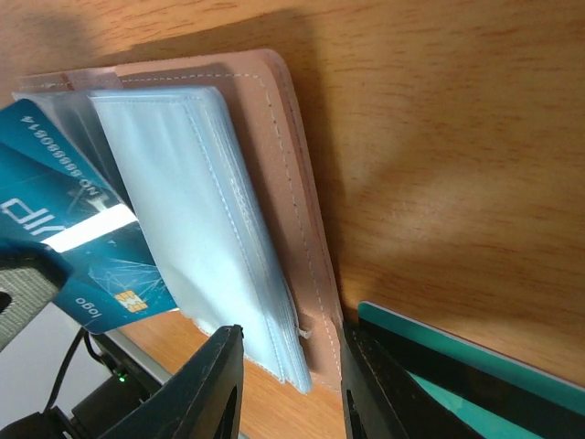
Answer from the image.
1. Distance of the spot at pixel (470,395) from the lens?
~80 mm
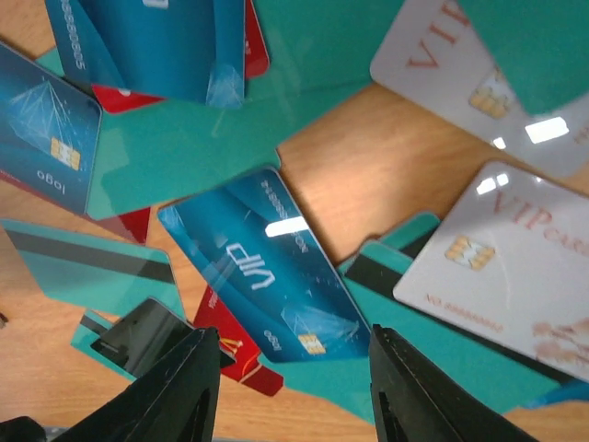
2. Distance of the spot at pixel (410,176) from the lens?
~98 mm
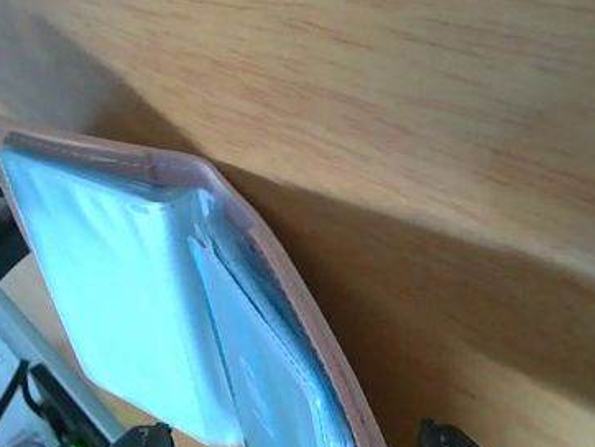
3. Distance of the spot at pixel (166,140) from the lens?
~154 mm
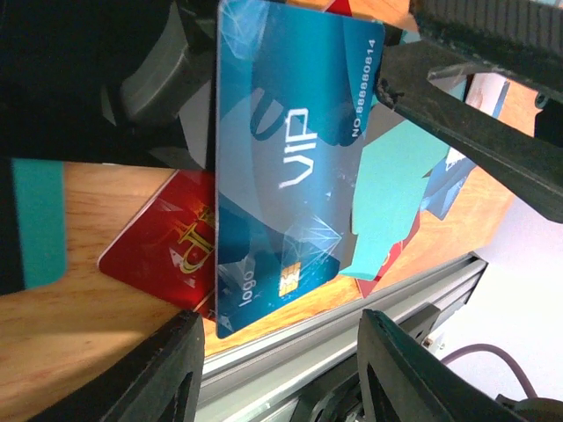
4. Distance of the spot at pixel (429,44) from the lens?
~102 mm
